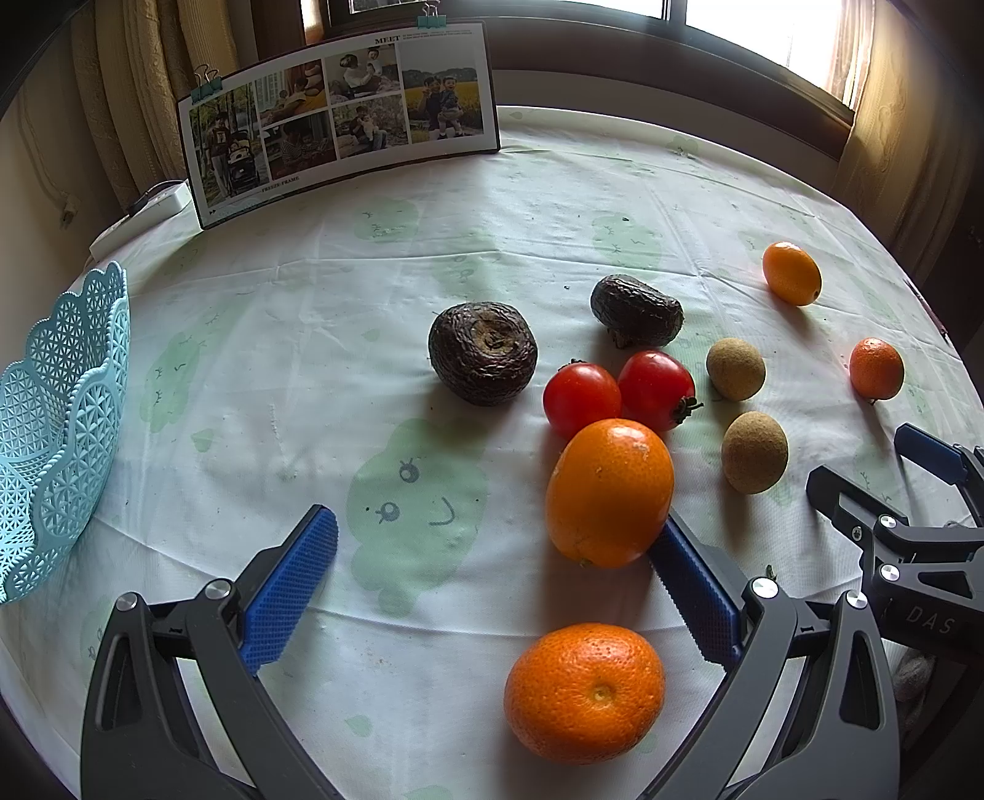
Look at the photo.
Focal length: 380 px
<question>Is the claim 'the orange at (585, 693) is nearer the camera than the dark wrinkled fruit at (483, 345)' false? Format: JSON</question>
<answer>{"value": "no"}</answer>
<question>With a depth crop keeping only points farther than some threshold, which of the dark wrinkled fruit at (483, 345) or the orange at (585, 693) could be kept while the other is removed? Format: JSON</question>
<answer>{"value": "the dark wrinkled fruit"}</answer>
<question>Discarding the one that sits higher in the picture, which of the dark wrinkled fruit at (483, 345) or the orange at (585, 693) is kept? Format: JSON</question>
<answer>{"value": "the orange"}</answer>
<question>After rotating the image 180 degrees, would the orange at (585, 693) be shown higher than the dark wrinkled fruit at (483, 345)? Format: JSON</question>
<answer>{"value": "yes"}</answer>
